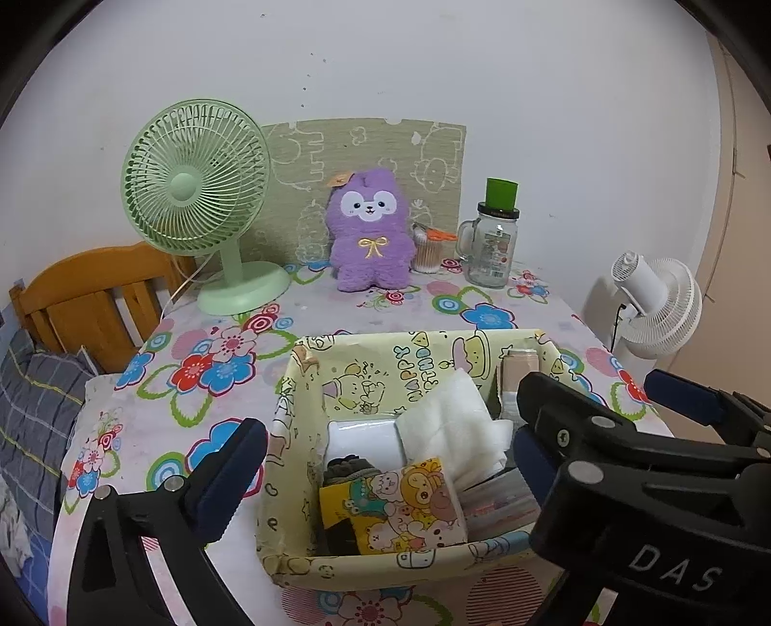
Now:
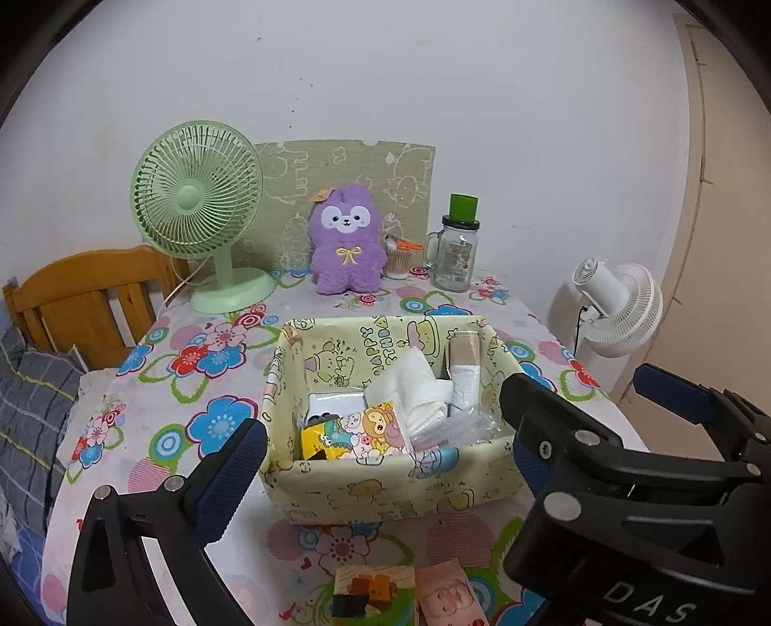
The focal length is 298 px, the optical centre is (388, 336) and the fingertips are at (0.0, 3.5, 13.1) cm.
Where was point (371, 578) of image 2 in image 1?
out of view
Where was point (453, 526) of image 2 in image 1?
[499, 584]
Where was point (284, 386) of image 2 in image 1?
[295, 434]
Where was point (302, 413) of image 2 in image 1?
[320, 452]
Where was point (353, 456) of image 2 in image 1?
[390, 536]
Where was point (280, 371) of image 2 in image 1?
[289, 414]
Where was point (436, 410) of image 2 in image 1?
[494, 463]
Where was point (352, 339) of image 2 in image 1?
[383, 361]
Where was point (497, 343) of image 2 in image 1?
[563, 366]
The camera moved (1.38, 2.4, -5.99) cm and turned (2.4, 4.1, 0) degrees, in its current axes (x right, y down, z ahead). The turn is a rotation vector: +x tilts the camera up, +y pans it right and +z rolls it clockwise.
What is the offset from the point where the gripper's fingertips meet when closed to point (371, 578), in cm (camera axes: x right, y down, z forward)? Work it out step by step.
Same point in image 1: out of view, so can't triangulate
Depth: about 14.3 cm
Right of the camera: about -1.1 cm
Down from the camera: about 15.5 cm
Offset = (right, down, depth) - fingertips = (-1.1, 15.5, 14.3) - (0.0, 3.5, 13.1) = (-1.1, 12.0, 1.2) cm
Between the fingers? no
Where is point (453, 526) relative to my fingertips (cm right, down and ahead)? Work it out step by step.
Same point in image 1: (499, 584)
Lens distortion: too large to triangulate
Depth: about 19.8 cm
Right of the camera: about 5.2 cm
Down from the camera: about 15.1 cm
Offset = (right, down, depth) - fingertips = (5.2, 15.1, 19.8) - (0.0, 3.5, 13.1) = (5.2, 11.6, 6.7) cm
Between the fingers? no
